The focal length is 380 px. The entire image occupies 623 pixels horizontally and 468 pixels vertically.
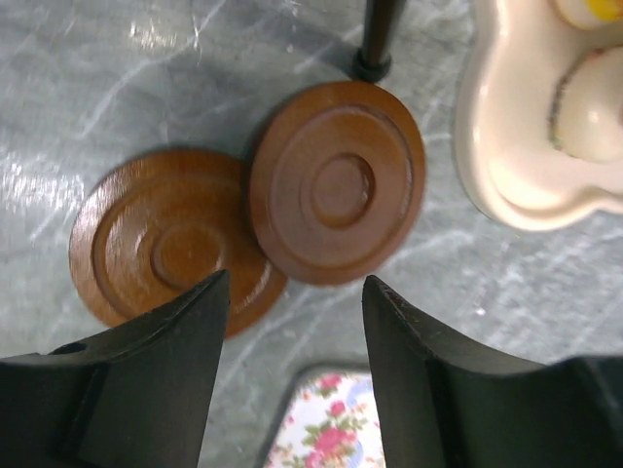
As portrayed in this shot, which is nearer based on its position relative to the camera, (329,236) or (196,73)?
(196,73)

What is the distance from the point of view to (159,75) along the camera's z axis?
0.558 feet

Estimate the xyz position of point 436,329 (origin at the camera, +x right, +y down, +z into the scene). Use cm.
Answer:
(3.0, 2.2, 9.1)

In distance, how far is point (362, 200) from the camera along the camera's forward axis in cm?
21.3

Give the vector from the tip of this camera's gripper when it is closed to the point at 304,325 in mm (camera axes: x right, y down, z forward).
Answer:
(2, 40, 98)

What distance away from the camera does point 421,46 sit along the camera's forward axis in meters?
0.21

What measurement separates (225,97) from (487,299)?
0.799ft

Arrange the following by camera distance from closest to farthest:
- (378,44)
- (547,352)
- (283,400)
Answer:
(378,44)
(283,400)
(547,352)

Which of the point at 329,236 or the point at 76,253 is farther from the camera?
the point at 329,236

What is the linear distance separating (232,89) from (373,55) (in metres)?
0.07

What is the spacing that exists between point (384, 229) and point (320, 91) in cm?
8.7

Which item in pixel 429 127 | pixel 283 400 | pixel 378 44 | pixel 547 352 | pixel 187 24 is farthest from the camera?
pixel 547 352

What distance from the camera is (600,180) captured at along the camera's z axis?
0.918 ft

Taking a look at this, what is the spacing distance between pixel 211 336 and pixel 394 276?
0.16m

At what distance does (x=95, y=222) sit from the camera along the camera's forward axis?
0.17 m

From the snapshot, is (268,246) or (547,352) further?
(547,352)

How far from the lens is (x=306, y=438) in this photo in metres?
0.28

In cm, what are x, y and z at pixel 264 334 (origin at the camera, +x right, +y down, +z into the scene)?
(-2.9, 6.2, 24.0)

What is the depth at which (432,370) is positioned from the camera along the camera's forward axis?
6.6cm

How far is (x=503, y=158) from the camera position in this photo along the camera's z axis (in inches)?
9.51

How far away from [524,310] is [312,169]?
24.0 cm

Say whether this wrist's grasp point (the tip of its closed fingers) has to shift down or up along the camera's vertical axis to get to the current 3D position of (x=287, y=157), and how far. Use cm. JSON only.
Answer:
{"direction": "up", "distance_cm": 5.6}

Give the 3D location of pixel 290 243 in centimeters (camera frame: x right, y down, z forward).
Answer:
(-1.0, 0.4, 19.9)

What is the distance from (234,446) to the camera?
0.27 meters

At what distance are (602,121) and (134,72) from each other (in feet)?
0.85

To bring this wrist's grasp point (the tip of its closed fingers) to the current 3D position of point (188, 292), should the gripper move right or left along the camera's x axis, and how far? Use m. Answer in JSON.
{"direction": "left", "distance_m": 0.032}

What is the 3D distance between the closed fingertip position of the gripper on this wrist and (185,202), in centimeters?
7.4
